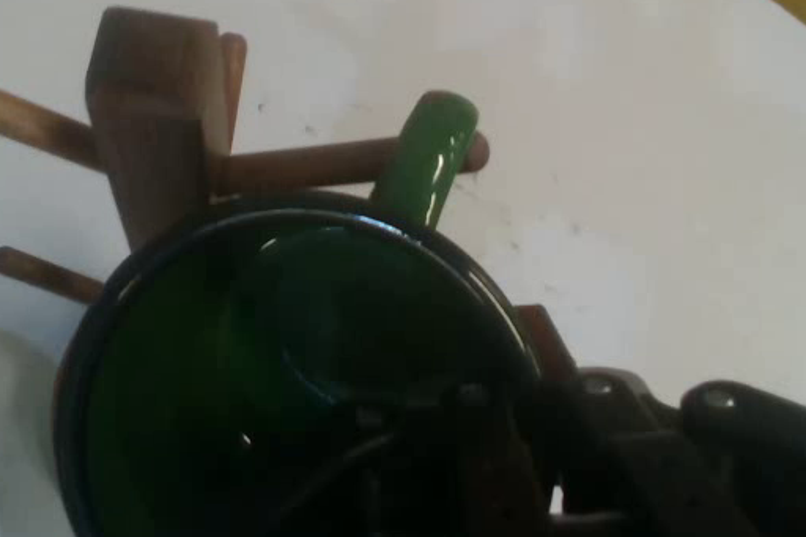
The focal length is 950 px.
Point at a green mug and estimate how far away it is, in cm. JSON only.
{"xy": [276, 311], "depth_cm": 21.3}
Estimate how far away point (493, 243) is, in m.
0.491
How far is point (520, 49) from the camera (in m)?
0.538
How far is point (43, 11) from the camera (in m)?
0.518
